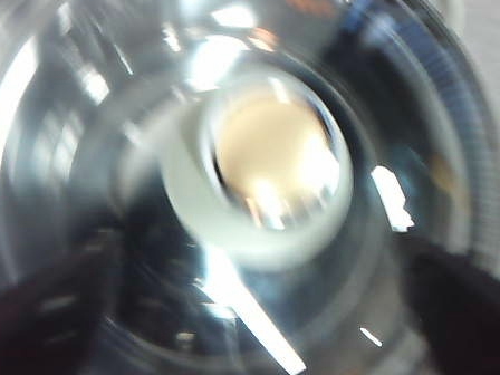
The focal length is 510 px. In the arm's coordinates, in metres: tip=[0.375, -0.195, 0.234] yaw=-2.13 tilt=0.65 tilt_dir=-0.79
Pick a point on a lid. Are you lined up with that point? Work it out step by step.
Lid: at (261, 170)
Going straight down, the gripper lands at: (203, 270)
Offset right in the picture ≈ 0.006 m
Offset up in the picture ≈ 0.026 m
Picture right, in the arm's axes = (cos(yaw), sin(yaw)) = (cos(-2.13), sin(-2.13)) = (-0.531, -0.848)
Picture up, in the arm's axes = (-sin(yaw), cos(yaw)) = (0.848, -0.531)
Move = offset right × picture right + offset up × picture up = 0.006 × (-0.531, -0.848) + 0.026 × (0.848, -0.531) = (0.019, -0.019) m
Goal = tip + move = (0.375, -0.195) + (0.019, -0.019) = (0.394, -0.214) m
Distance to move = √(0.019² + (-0.019)²) = 0.027 m
Lined up (within 0.02 m)? 0.027 ≥ 0.02, so no
